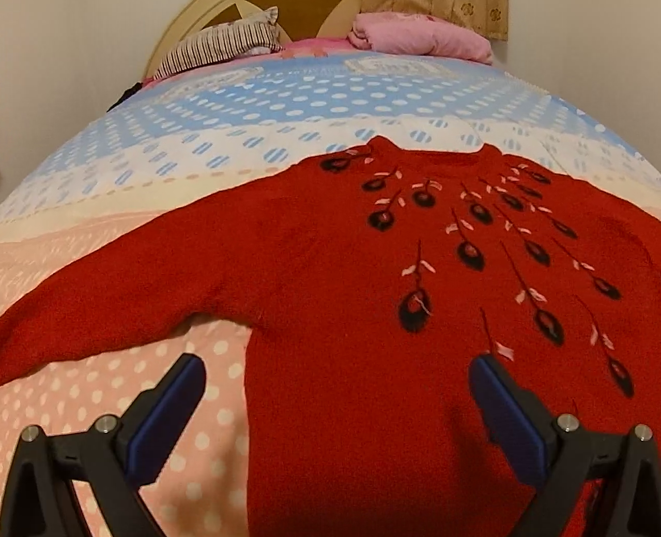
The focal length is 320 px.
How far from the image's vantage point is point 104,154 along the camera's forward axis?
1.503 feet

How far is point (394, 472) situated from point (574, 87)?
7.688 feet

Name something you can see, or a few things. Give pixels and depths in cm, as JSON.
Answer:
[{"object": "bed", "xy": [86, 378], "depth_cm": 16.1}, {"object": "red sweater", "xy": [370, 326], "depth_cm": 17.5}]

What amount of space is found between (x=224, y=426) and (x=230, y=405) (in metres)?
0.012

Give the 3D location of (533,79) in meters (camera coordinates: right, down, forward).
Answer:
(1.252, -1.168, 1.406)

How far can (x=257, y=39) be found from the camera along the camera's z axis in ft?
3.618

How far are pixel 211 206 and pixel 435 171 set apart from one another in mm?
224

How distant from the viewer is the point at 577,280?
18.5cm

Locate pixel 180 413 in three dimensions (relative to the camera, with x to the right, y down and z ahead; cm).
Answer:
(-4.9, 4.7, 8.7)

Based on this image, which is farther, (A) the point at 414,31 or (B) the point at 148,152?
(A) the point at 414,31

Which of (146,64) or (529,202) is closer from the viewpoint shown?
(529,202)

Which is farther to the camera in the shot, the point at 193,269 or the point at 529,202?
the point at 529,202

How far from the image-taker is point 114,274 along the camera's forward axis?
8.76 inches

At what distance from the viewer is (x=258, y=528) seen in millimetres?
102

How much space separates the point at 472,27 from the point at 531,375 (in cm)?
180.5

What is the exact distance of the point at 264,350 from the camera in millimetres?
168

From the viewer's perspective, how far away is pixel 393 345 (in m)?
0.166

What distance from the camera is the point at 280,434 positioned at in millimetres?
135
